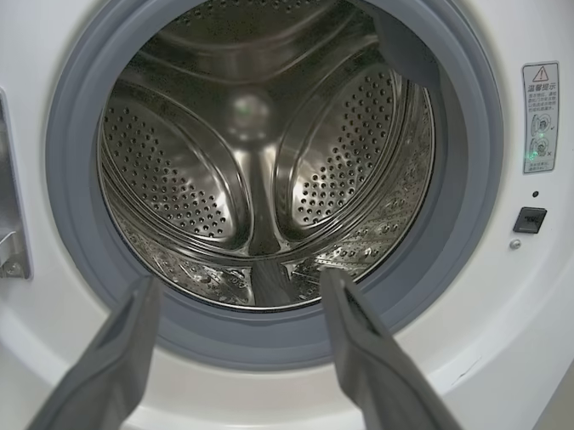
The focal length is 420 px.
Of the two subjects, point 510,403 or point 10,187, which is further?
point 510,403

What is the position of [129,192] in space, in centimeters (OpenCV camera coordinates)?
(-20.5, -2.9, 52.7)

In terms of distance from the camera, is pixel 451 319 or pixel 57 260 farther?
pixel 451 319

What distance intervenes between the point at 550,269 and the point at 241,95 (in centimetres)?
36.3

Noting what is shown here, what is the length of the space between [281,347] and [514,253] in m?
0.199

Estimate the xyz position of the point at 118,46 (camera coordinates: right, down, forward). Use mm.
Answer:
(-92, -93, 218)

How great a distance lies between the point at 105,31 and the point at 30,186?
0.108 meters

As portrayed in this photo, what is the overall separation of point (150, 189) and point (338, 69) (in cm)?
28.5

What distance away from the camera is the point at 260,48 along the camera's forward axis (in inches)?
18.39

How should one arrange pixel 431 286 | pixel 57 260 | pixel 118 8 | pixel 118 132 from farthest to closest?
pixel 118 132, pixel 431 286, pixel 57 260, pixel 118 8

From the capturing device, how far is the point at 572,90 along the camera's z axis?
0.283 m

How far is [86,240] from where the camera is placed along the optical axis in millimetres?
269

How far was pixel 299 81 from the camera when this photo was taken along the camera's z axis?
501 mm

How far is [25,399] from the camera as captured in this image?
301mm

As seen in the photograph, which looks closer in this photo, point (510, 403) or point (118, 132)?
point (510, 403)

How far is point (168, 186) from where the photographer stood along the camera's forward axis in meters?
0.549

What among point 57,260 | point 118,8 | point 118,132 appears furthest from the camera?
point 118,132

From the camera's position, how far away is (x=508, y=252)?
335 millimetres

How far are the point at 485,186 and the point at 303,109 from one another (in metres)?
0.275

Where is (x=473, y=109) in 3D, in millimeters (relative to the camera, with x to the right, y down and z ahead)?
(120, -68, 276)

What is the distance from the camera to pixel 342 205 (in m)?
0.596

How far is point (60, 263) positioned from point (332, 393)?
255 millimetres

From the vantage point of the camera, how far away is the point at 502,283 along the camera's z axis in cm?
34.8
